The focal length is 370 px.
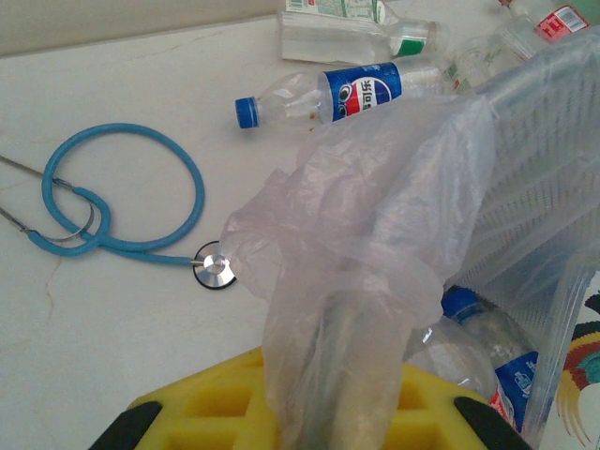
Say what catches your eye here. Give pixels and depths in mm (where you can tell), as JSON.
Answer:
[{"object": "blue-capped bottle", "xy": [328, 92], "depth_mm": 368}, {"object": "clear plastic liner", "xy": [375, 244]}, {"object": "blue stethoscope", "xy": [122, 202], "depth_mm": 365}]

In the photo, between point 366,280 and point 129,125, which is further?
point 129,125

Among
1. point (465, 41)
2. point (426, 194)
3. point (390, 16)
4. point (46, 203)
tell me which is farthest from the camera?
point (465, 41)

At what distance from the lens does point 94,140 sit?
38.6 cm

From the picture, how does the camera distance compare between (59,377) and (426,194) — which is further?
(59,377)

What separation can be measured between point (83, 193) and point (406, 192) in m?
0.360

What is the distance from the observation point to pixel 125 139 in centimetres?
39.0

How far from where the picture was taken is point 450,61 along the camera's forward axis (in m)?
0.436

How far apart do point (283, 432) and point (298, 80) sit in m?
0.356

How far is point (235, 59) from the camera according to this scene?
1.452 ft

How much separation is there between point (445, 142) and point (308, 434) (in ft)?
0.224

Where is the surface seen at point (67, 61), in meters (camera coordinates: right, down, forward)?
(-0.267, -0.187, 0.419)

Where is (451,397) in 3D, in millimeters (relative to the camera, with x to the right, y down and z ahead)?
(27, 32, 66)

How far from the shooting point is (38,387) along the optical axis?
0.300 meters

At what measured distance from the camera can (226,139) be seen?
401 millimetres

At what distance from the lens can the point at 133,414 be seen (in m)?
0.062

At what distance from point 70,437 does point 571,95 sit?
37.9cm

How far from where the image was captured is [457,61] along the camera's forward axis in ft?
1.395
